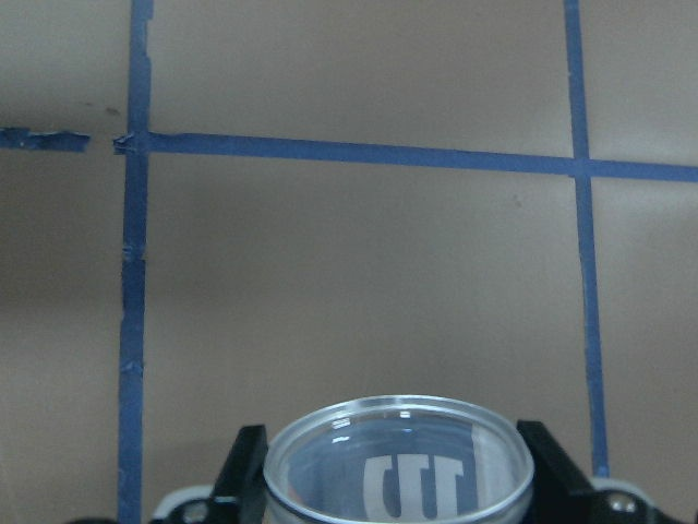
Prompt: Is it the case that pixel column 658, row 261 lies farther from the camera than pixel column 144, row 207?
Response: Yes

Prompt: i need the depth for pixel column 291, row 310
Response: 0.248 meters

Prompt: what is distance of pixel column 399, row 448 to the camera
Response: 0.152 meters

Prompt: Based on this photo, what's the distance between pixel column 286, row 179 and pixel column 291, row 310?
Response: 0.066 meters

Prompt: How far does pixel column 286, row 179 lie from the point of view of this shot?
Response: 0.254 meters

